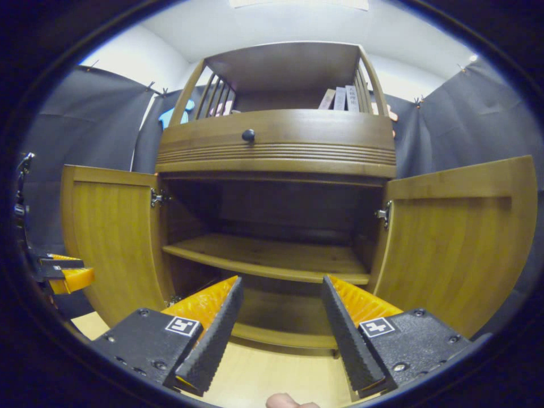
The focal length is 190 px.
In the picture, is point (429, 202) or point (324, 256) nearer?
point (429, 202)

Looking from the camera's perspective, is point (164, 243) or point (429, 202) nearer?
point (429, 202)

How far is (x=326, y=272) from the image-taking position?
0.36 m

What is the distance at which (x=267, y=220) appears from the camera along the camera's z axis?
0.62 meters

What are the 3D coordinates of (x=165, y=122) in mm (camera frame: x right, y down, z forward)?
(-646, -559, 852)

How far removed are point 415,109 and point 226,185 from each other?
1393 mm

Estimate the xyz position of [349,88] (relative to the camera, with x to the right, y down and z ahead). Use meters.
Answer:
(0.302, -0.535, 0.545)

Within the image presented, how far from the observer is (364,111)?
0.48 metres

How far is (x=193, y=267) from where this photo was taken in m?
0.57

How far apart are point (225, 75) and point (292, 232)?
32.63 inches

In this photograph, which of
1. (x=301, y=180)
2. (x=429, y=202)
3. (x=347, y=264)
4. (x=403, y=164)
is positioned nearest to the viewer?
(x=429, y=202)

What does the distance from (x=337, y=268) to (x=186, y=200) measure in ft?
1.55

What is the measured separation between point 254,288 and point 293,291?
0.18m

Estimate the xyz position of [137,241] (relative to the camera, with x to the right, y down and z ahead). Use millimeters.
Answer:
(-337, 101, 355)

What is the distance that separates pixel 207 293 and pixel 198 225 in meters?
0.50

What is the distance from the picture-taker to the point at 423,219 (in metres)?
0.18

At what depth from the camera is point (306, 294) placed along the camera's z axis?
0.68m

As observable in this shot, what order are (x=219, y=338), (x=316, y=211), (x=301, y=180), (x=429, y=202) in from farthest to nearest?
(x=316, y=211)
(x=301, y=180)
(x=429, y=202)
(x=219, y=338)

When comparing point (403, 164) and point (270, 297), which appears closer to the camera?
point (270, 297)

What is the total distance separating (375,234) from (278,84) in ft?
2.74

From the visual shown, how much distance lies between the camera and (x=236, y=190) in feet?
2.14

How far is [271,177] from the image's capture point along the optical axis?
1.113 feet
